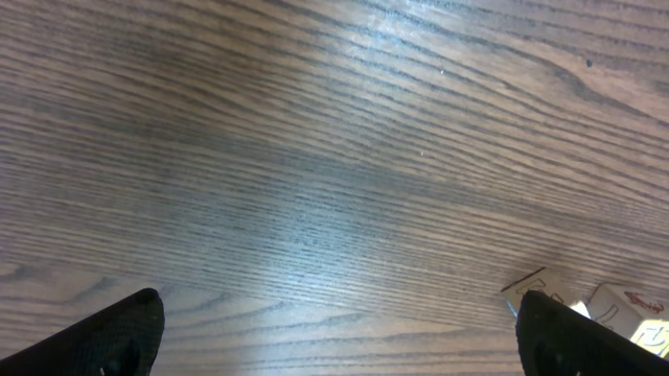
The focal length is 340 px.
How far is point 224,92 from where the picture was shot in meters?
0.15

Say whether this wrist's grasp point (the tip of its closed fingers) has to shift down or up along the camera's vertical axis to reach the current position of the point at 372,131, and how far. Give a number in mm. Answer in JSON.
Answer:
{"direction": "up", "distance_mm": 61}

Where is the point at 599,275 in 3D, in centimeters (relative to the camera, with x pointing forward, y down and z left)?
(21.0, 5.4, -16.4)

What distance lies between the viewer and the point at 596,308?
210mm

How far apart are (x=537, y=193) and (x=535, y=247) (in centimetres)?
3.5

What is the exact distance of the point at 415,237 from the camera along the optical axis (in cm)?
18.6

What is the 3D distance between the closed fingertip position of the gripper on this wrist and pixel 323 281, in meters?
0.10

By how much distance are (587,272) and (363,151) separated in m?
0.17

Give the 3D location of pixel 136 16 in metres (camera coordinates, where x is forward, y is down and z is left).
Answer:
(0.131, -0.068, 0.078)

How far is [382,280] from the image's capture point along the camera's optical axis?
196mm

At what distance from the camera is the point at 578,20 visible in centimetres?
14.7

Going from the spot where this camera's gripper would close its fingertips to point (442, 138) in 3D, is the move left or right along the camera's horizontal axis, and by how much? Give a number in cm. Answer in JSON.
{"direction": "right", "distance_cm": 5.2}

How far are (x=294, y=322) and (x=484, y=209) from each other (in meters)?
0.13

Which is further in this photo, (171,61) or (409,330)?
(409,330)

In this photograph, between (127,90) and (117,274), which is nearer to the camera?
(127,90)

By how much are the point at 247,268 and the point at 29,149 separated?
0.368ft

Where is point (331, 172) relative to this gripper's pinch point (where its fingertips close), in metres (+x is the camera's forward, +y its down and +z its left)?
(0.070, -0.042, 0.001)

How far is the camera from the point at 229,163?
0.16m

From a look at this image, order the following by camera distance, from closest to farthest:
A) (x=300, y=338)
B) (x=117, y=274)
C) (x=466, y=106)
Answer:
(x=466, y=106) < (x=117, y=274) < (x=300, y=338)

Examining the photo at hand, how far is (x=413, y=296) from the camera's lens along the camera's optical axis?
20.3 cm

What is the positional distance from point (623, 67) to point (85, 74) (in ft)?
0.78

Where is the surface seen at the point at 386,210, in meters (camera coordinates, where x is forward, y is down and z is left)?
(0.177, 0.011, -0.026)

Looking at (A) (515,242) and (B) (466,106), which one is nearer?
(B) (466,106)

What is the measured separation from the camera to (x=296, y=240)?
180mm

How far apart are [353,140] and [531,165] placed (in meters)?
0.09

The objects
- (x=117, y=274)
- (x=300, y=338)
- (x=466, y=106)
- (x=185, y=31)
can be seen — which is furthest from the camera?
(x=300, y=338)

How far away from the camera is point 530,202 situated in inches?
7.20
